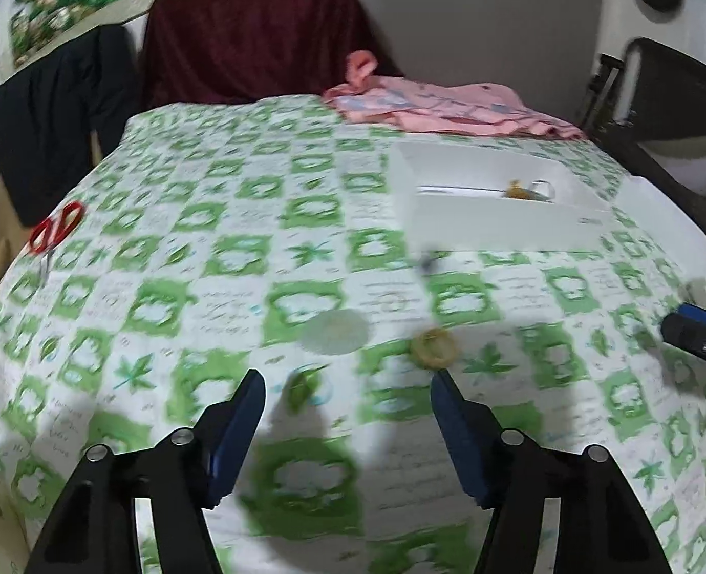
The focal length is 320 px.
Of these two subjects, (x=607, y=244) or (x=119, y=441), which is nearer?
(x=119, y=441)

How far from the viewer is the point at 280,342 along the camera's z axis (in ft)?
0.513

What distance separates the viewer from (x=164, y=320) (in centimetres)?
16.2

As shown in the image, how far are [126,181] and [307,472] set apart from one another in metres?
0.386

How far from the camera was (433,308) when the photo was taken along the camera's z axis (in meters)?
0.177

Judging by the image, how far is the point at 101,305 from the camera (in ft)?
0.544

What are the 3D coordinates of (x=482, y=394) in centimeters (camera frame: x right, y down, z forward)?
(6.3, 5.2, 13.8)

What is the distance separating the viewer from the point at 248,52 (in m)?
0.446

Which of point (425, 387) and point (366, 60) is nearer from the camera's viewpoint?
point (425, 387)

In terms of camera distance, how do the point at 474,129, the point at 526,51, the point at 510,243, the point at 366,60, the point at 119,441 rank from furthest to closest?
the point at 526,51 > the point at 366,60 > the point at 474,129 > the point at 510,243 > the point at 119,441

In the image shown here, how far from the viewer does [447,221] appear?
0.196 metres

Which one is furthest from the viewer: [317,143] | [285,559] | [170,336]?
[317,143]

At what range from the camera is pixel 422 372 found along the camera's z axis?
0.483 feet

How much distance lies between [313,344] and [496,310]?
109 mm

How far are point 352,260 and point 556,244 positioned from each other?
6.62 inches

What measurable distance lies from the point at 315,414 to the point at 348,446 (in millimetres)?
21

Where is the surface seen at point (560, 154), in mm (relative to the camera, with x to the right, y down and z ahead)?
(341, -220, 404)

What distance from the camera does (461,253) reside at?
0.213m

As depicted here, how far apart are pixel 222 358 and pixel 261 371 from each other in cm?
2.3

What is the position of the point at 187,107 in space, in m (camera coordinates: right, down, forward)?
(-0.313, -0.343, 0.468)

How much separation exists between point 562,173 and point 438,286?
206 mm

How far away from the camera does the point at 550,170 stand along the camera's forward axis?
26.3 cm

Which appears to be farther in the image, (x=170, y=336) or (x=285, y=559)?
(x=170, y=336)
